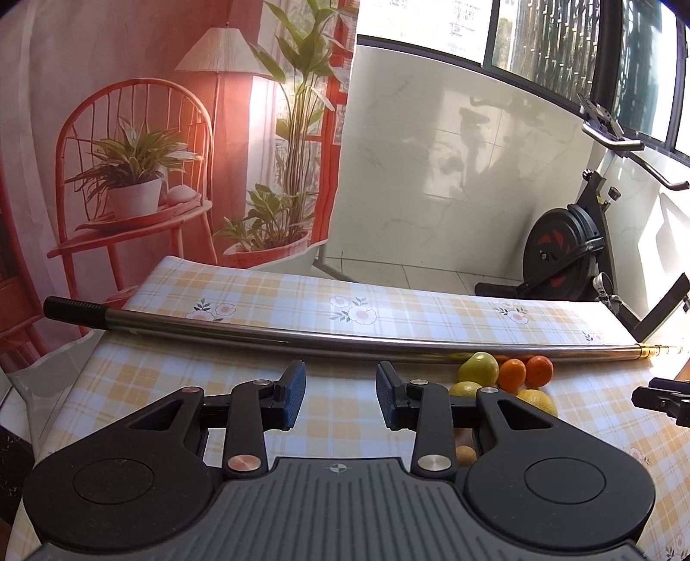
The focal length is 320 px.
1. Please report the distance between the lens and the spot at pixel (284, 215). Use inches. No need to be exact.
41 inches.
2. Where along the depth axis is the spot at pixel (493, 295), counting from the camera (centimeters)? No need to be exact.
142 centimeters.
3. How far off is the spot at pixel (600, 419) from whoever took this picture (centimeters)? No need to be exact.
30 centimeters.
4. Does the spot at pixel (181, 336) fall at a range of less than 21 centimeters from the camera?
No.
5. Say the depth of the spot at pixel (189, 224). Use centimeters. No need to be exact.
79 centimeters.
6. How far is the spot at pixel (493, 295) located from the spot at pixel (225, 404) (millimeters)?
1533 millimeters.
